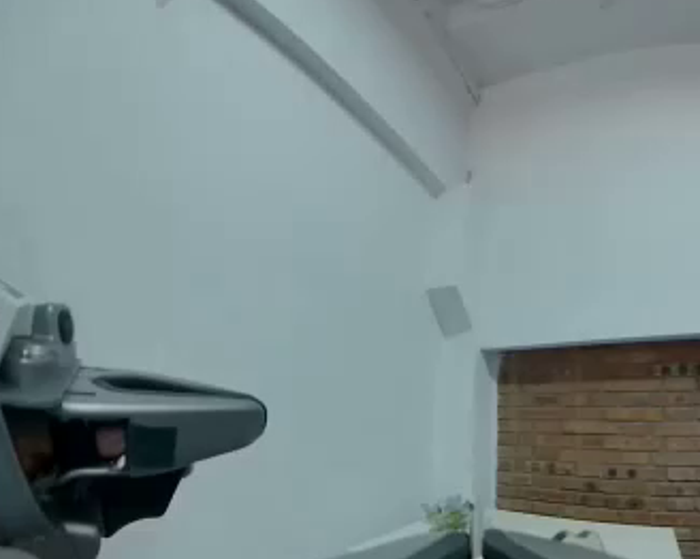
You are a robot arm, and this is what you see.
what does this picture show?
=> a tilted-up view of a room with pale walls, a section of brown brick, a bit of greenery near the bottom, and a grey and black mechanical device on the left.
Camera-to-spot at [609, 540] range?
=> About 50.3 cm
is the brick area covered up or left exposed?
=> the bricks are left exposed.
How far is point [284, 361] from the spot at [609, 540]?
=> About 106.9 cm
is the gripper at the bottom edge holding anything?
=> nothing that can be seen
